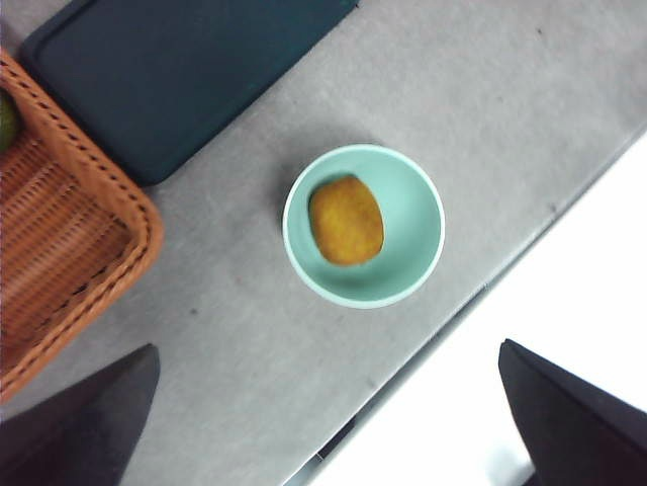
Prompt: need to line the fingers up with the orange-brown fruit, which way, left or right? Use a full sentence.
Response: For alignment with the orange-brown fruit, the direction of travel is right.

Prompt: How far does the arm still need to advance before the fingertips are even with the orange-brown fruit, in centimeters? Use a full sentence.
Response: The remaining forward travel before the fingers are even with the orange-brown fruit is 22.8 centimeters.

